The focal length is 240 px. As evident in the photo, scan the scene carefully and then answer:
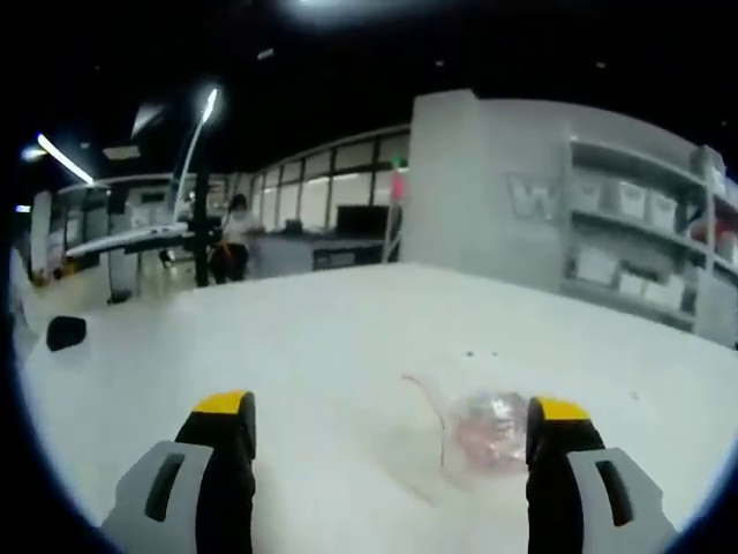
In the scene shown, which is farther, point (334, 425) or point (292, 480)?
point (334, 425)

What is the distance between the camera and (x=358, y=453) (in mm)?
134

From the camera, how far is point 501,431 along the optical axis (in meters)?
0.131

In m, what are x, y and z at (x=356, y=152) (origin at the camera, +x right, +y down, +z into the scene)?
(-0.476, -2.210, 3.612)

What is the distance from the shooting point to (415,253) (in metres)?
2.643

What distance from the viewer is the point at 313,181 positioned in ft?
13.927

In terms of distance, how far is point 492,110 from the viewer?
6.507 ft

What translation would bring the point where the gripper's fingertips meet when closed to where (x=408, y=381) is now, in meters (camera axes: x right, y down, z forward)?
(0.011, 0.037, 0.098)

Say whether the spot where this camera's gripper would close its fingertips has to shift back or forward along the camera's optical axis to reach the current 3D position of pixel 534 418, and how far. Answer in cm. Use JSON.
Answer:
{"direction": "back", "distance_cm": 4.6}

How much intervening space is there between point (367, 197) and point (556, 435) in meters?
3.877

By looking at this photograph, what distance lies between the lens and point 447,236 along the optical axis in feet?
8.098

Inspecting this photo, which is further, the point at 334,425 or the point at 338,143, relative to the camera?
the point at 338,143

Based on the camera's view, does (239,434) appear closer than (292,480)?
Yes

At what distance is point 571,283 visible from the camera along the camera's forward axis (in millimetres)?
1661

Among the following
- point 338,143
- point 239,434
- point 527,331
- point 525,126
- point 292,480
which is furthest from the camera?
point 338,143

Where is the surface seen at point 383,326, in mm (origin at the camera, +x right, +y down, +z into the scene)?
(-3, 58, 357)

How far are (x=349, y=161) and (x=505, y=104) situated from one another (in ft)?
8.686

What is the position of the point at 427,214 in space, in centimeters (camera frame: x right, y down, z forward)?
(44.4, -77.1, 251.4)

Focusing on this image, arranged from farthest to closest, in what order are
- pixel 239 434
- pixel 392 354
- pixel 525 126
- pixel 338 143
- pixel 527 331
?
pixel 338 143 → pixel 525 126 → pixel 527 331 → pixel 392 354 → pixel 239 434

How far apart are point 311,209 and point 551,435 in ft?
15.661

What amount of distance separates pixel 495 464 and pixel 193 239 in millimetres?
643

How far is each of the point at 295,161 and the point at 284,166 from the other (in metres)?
0.442

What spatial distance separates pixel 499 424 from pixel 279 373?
19.7 cm

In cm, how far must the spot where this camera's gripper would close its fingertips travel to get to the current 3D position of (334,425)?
7.5

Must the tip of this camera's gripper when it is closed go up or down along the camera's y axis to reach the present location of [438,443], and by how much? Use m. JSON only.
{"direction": "down", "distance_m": 0.058}

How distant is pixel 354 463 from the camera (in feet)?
0.411

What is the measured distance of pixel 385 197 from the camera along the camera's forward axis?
11.366 ft
